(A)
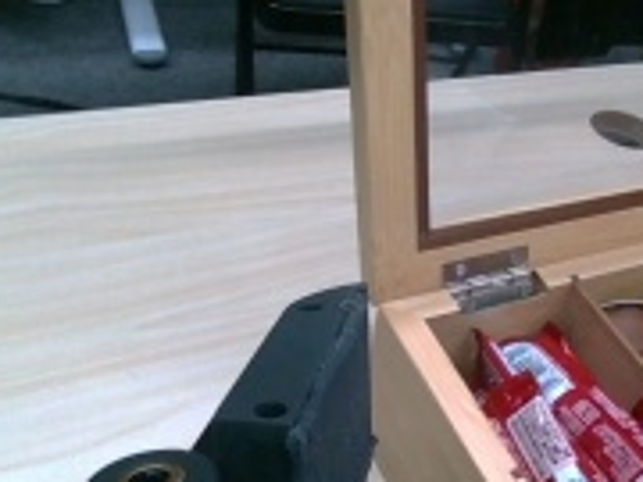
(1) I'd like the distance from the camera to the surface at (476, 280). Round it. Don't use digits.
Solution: twenty-nine centimetres
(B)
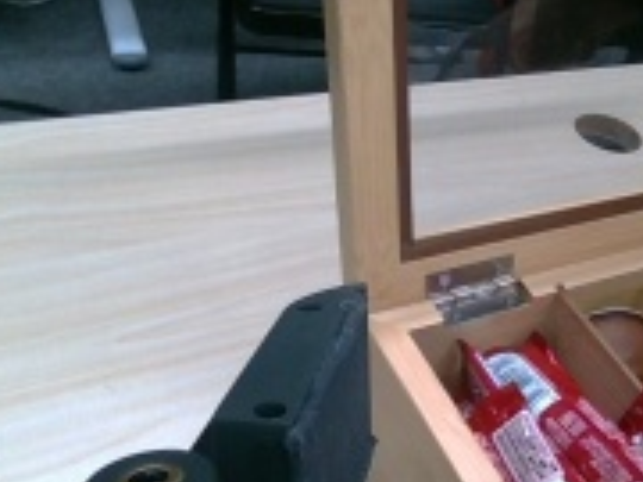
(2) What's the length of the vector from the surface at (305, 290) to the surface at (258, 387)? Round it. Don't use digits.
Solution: thirty centimetres
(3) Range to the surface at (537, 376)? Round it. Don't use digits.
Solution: twenty-seven centimetres
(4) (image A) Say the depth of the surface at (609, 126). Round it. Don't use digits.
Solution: thirty centimetres
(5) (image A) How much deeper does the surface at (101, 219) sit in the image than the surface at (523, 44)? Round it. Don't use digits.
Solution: fourteen centimetres
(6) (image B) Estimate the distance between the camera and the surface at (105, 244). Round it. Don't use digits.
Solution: forty centimetres
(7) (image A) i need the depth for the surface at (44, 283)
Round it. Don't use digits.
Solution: thirty-eight centimetres
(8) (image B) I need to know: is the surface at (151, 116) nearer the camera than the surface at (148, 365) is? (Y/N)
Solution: N
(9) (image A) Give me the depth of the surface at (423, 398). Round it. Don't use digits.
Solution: twenty-five centimetres
